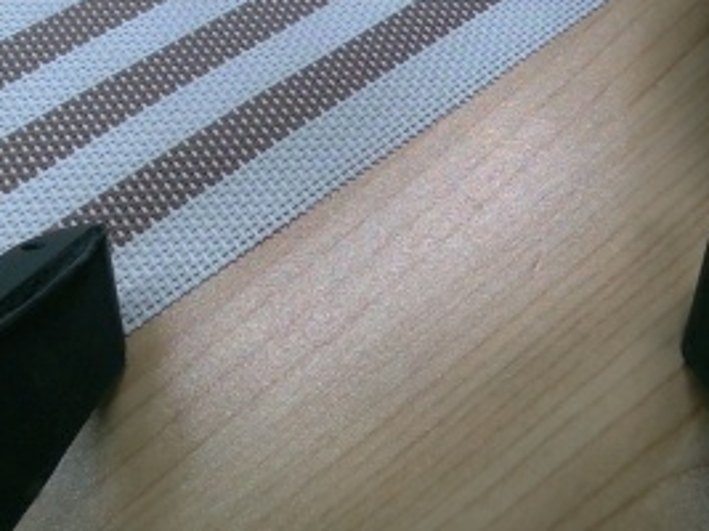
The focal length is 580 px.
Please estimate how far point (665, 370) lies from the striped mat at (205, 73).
Around 10.1 cm, point to point.
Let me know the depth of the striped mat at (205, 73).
Looks like 11.6 cm.
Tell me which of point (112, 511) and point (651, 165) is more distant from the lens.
My answer is point (651, 165).
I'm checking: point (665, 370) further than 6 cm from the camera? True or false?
True.
